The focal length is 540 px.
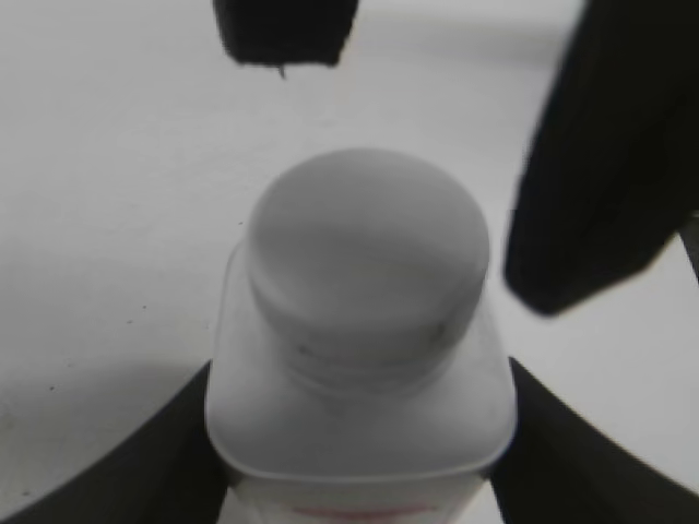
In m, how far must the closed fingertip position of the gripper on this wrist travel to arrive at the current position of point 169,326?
0.095

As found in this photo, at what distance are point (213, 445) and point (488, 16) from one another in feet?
0.952

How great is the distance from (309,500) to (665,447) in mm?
137

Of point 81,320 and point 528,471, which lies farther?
point 81,320

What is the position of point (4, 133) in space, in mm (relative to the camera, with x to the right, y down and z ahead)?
(-155, -50, 243)

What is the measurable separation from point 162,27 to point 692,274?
0.921 ft

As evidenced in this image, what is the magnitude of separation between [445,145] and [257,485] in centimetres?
19.2

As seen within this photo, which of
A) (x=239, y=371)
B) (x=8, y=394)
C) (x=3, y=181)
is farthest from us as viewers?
(x=3, y=181)

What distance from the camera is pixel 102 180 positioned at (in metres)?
0.228

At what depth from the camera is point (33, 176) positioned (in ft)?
0.749

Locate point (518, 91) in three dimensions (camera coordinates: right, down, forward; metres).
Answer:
(0.085, -0.077, 0.271)

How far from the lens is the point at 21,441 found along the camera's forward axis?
0.164m

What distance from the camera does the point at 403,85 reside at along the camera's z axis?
273mm

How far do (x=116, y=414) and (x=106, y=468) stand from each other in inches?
3.91

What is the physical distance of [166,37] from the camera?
0.950 ft

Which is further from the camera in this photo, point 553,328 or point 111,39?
point 111,39

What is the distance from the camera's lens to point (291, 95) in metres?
0.266

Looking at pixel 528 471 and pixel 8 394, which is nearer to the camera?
pixel 528 471

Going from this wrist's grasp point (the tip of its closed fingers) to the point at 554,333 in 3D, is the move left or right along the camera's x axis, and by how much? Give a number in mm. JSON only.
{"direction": "right", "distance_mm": 70}

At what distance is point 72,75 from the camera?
268mm

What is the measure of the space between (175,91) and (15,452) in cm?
17.2

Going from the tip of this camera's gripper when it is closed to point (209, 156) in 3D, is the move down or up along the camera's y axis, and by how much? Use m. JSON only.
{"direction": "up", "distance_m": 0.074}

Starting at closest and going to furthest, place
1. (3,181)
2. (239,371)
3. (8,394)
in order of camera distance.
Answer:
(239,371) < (8,394) < (3,181)

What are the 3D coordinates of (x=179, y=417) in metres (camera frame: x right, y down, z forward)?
(-0.029, 0.030, 0.093)

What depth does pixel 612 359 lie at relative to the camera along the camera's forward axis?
188mm

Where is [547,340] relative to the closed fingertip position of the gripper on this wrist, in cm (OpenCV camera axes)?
(6.7, -0.1, 7.1)

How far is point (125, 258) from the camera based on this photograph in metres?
0.205
